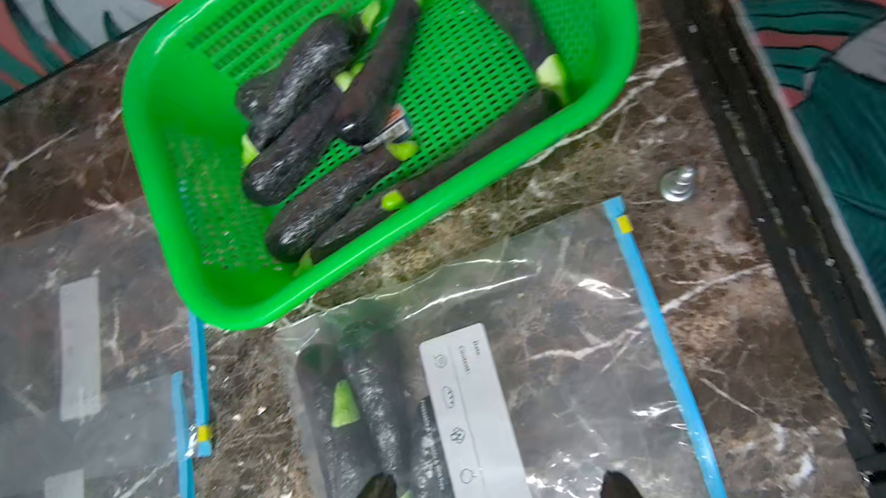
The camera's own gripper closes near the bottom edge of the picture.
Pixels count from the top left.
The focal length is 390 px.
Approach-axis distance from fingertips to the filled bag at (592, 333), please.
0.205 meters.

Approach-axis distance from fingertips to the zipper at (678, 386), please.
0.172 meters.

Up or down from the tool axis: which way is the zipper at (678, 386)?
Down.

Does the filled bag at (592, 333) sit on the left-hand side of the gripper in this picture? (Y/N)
N.

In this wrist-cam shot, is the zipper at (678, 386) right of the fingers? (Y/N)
Y.

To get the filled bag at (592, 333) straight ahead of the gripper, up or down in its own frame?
Down.

